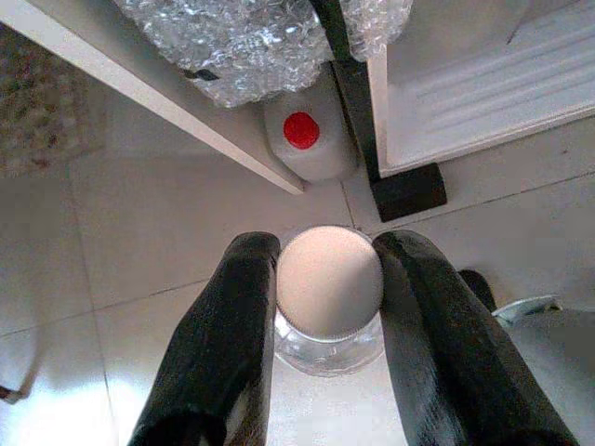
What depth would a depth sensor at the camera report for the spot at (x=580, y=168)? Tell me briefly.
0.580 m or so.
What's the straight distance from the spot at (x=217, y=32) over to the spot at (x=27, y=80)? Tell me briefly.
Approximately 0.969 m.
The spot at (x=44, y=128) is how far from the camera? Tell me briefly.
Estimated at 0.859 m.
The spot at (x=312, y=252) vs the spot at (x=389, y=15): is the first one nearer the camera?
yes
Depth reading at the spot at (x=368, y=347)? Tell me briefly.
Close to 0.109 m.
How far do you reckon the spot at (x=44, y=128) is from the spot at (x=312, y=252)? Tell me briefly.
Close to 0.991 m.
